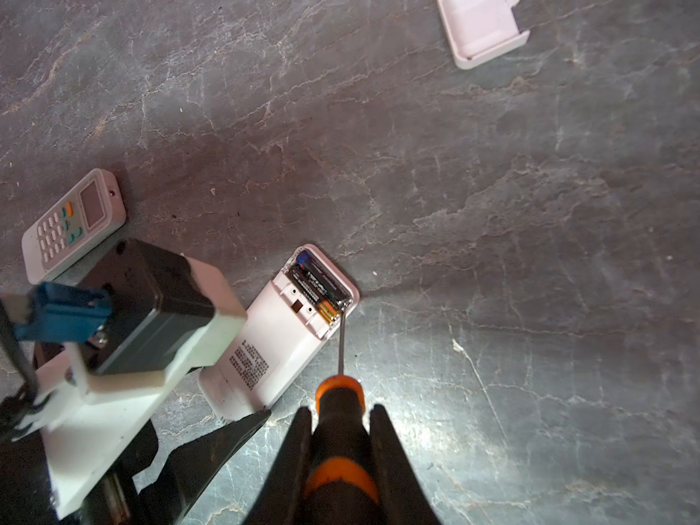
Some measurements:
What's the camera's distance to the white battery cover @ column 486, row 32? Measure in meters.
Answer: 0.174 meters
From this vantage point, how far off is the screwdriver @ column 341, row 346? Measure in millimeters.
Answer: 193 millimeters
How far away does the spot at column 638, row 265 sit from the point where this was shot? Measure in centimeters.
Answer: 15.4 centimeters
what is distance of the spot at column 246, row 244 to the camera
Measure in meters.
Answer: 0.223 meters
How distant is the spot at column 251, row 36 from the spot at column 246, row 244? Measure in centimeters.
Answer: 15.7 centimeters
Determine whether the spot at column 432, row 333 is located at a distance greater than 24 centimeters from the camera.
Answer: no
